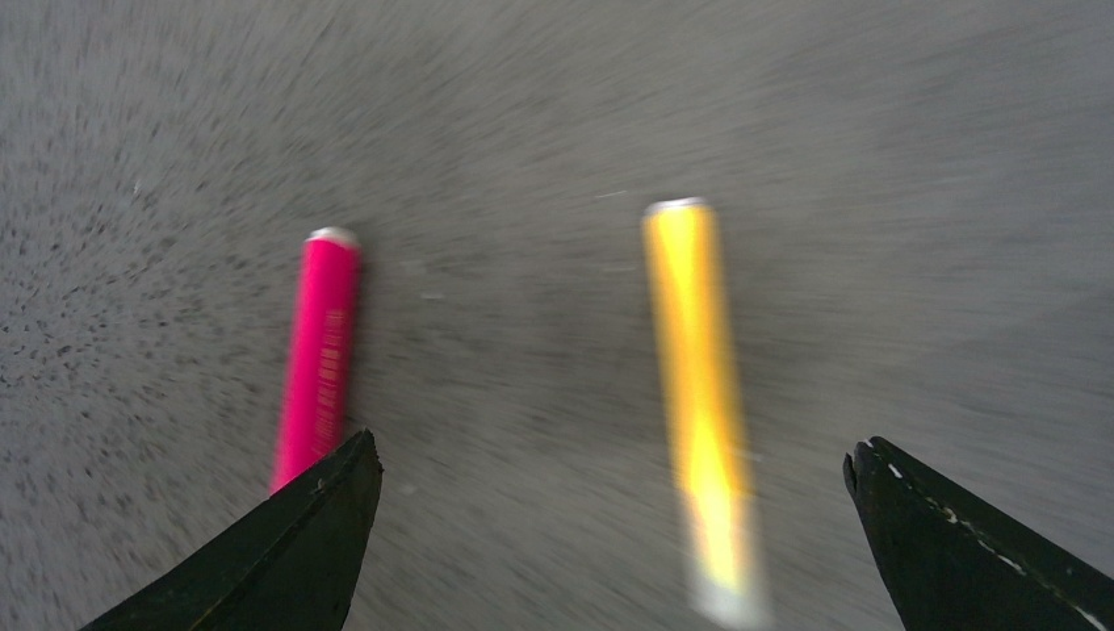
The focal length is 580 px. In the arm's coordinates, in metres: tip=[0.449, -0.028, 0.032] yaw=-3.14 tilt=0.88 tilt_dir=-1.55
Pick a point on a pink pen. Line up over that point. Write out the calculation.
Pink pen: pixel (311, 420)
Spot straight below the gripper: (588, 486)
Error right in the picture ≈ -0.087 m
Error up in the picture ≈ 0.018 m
Picture right, in the arm's axes = (cos(yaw), sin(yaw)) = (cos(-3.14), sin(-3.14)) = (-1.000, -0.002)
Picture up, in the arm's axes = (-sin(yaw), cos(yaw)) = (0.002, -1.000)
Move = error right × picture right + error up × picture up = -0.087 × (-1.000, -0.002) + 0.018 × (0.002, -1.000) = (0.087, -0.018) m
Target = tip + move = (0.449, -0.028) + (0.087, -0.018) = (0.536, -0.046) m
Distance to move = √(0.087² + (-0.018)²) = 0.089 m
Lined up already (within 0.02 m)? 0.089 ≥ 0.02, so no
